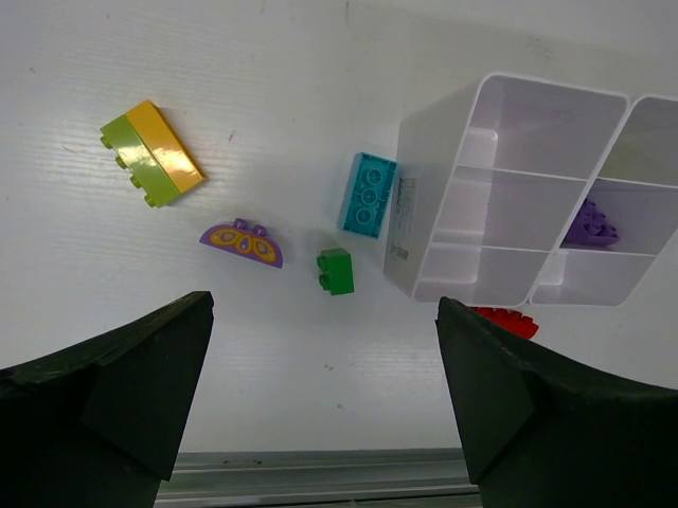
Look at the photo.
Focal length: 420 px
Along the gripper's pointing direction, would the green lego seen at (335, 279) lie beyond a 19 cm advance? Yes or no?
no
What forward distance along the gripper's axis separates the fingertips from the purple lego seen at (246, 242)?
approximately 122 mm
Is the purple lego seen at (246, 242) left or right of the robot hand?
left
